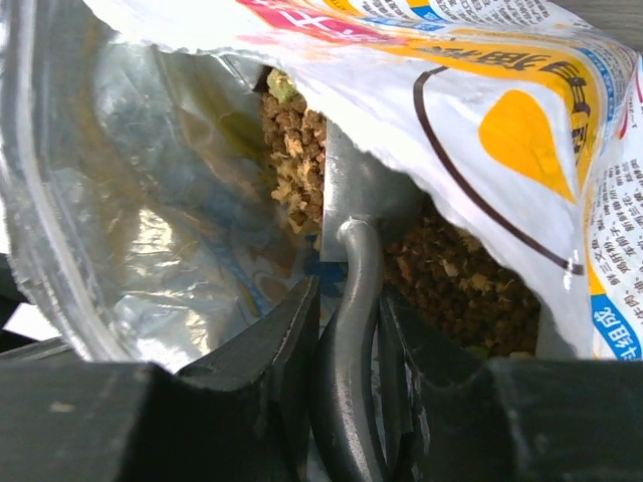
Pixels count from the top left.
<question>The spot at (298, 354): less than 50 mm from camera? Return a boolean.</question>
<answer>false</answer>
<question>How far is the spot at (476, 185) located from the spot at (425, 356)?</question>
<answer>36 mm</answer>
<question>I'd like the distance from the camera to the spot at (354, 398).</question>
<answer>98 mm</answer>
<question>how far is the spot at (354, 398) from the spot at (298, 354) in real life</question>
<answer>16 mm</answer>
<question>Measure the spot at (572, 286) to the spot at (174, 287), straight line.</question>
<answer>129 mm</answer>
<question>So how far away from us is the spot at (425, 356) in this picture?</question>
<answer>82 mm</answer>
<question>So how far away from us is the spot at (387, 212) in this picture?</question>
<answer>147 mm</answer>
